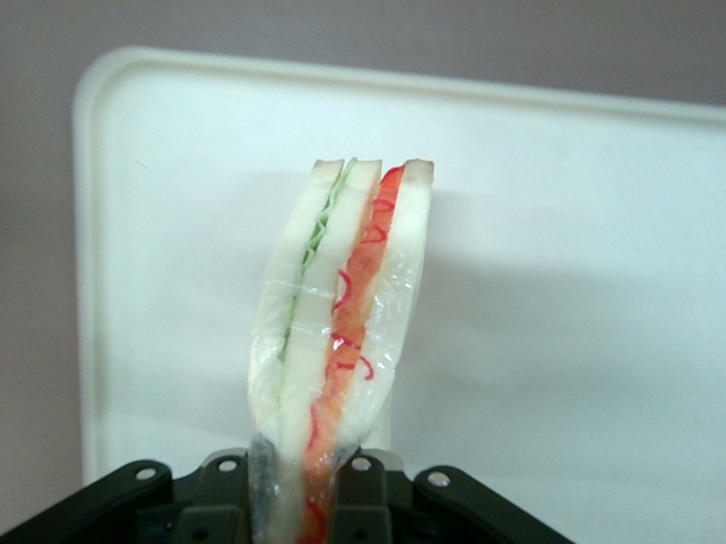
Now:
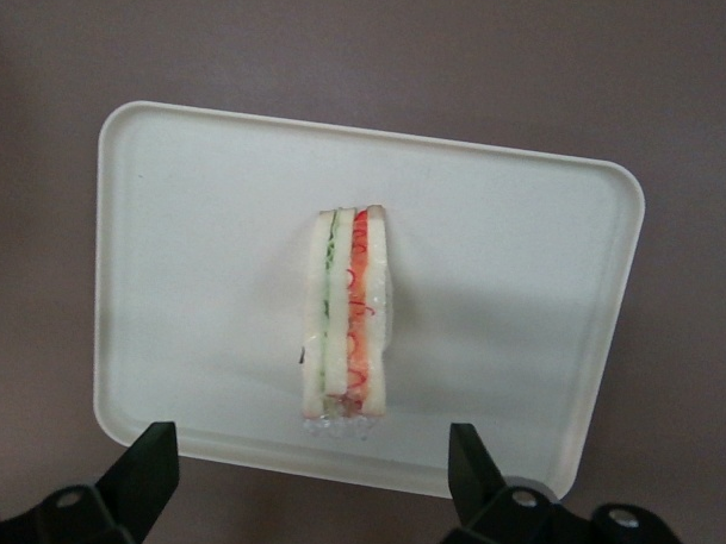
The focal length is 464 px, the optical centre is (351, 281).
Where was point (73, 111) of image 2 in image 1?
[35, 66]
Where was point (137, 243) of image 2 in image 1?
[135, 255]
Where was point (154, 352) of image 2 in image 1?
[162, 405]
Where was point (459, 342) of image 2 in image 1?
[592, 387]
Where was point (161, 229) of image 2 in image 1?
[168, 235]
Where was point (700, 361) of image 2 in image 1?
out of view
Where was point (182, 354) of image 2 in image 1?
[202, 406]
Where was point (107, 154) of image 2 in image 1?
[88, 128]
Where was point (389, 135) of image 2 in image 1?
[502, 91]
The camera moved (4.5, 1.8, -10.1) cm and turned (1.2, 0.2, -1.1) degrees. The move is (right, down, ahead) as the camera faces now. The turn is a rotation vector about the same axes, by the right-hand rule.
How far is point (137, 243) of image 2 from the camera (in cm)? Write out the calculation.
In image 1: (135, 255)
Lens distortion: small
Without the rotation = (135, 255) rotated by (-1.2, -0.2, 1.1) degrees = (134, 261)
Shift in y = 261 − 243 = 18 px
Pixels from centre = 261 − 281 = -20 px
Depth = (focal length × move down − pixels from centre × move ahead) / shift = (464 × 1.8 − (-20) × (-10.1)) / 18 = (835.2 − 202) / 18 = 633.2 / 18 = 35.2 cm
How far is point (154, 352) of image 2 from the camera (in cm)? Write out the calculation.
In image 1: (162, 405)
Lens distortion: small
Without the rotation = (162, 405) rotated by (-1.2, -0.2, 1.1) degrees = (157, 412)
Shift in y = 412 − 352 = 60 px
Pixels from centre = 412 − 281 = 131 px
Depth = (focal length × move down − pixels from centre × move ahead) / shift = (464 × 1.8 − 131 × (-10.1)) / 60 = (835.2 − (-1323.1)) / 60 = 2158.3 / 60 = 36.0 cm
